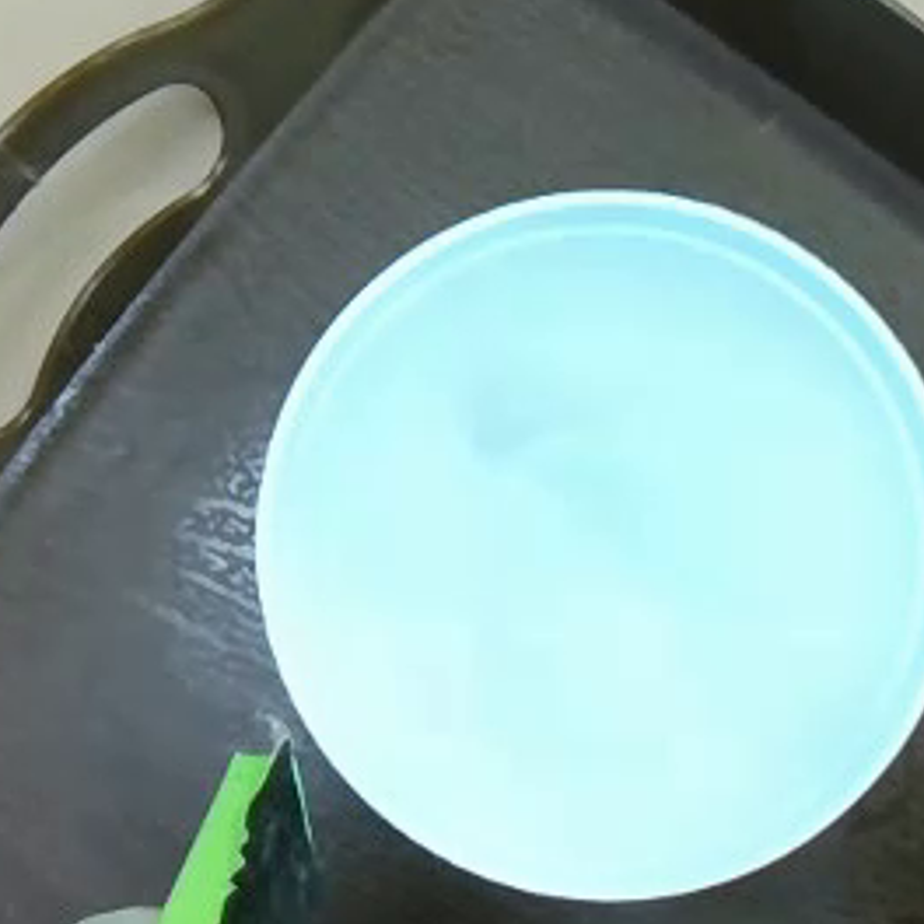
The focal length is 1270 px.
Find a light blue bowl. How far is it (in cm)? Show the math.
Location: (607, 523)
Edge pixels: (609, 194), (609, 897)
Span in pixels = 897 - 194 = 703 px
True span ~ 11.2 cm
Depth = focal length * true span / span in pixels = 1270 * 11.2 / 703 = 20.2 cm
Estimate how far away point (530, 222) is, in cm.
20.3
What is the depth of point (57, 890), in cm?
22.4
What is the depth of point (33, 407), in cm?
23.8
